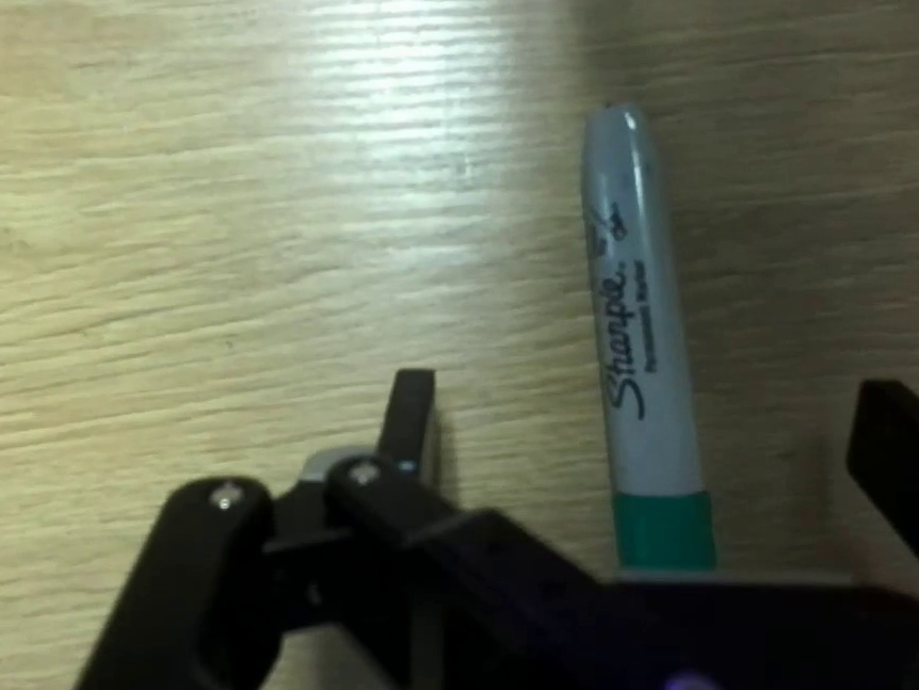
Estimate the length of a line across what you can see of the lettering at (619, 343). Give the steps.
True size ≈ 3.0 cm
Opposite edges: (614, 274), (625, 403)
Apparent size = √((625 − 614)² + (403 − 274)²) = 129 px
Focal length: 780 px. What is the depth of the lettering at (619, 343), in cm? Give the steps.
Distance = focal length × true size ÷ apparent size = 780 × 3.0 ÷ 129 = 18.1 cm
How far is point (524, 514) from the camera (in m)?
0.19
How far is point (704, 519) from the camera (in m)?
0.18
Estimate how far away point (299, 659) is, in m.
0.19
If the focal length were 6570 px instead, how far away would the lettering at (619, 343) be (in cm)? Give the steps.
Distance = focal length × true size ÷ apparent size = 6570 × 3.0 ÷ 129 = 152.8 cm
